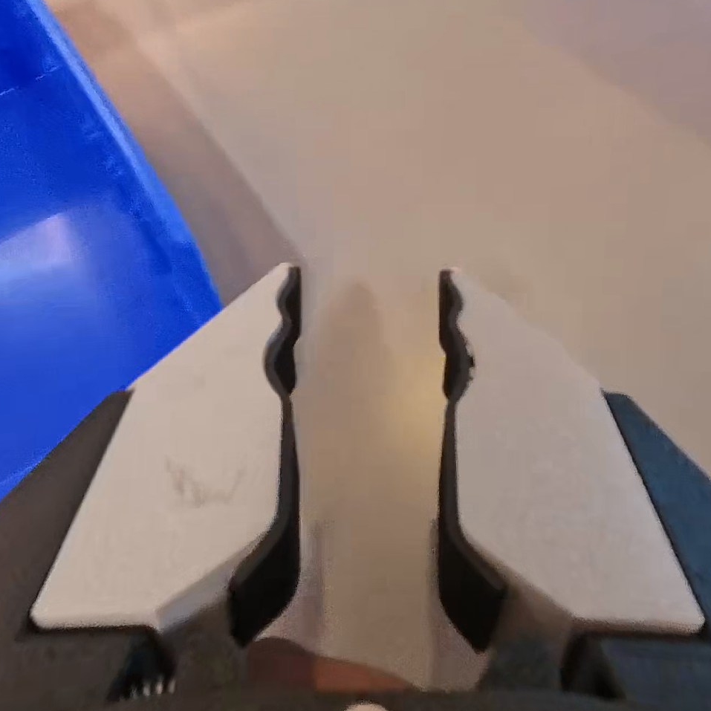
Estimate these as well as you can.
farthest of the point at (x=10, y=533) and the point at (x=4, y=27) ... The point at (x=4, y=27)
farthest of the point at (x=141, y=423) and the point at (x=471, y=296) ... The point at (x=471, y=296)
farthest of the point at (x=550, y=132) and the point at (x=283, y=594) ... The point at (x=550, y=132)
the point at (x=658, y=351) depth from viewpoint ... 224 mm
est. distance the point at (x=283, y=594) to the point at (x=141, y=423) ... 32 mm
